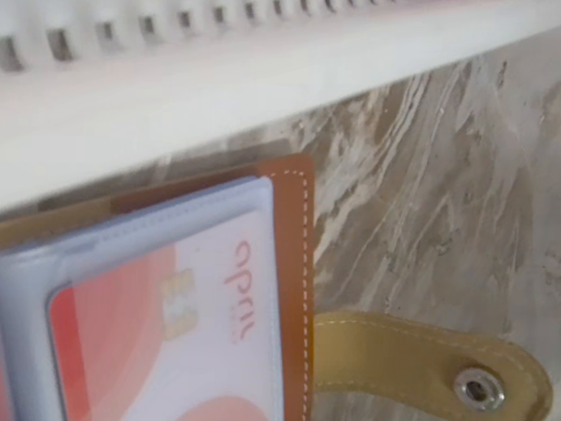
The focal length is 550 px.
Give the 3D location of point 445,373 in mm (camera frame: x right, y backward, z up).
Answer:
(36, -143, -36)

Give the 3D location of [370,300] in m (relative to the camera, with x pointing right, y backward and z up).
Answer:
(0.025, -0.184, -0.027)

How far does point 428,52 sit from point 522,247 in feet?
0.70

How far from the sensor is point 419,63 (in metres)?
0.09

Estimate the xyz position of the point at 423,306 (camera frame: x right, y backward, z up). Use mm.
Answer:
(46, -214, -33)

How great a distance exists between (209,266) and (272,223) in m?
0.02

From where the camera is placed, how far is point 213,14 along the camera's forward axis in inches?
4.51

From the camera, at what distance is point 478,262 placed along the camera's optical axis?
0.819 ft

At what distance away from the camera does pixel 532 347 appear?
1.054 feet

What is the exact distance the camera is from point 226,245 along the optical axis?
0.11 m

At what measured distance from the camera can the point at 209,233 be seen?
0.11m

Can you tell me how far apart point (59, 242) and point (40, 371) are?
20 millimetres

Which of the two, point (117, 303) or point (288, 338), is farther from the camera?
point (288, 338)

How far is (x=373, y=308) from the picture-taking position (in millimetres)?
186

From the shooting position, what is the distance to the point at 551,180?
30.6 centimetres

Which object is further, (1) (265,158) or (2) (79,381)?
(1) (265,158)

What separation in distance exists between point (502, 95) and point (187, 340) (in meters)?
0.18

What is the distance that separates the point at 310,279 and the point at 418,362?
0.101 ft

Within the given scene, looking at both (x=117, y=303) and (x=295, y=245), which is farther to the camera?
(x=295, y=245)

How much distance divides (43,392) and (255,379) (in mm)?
55

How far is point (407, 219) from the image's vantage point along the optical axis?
19.6cm
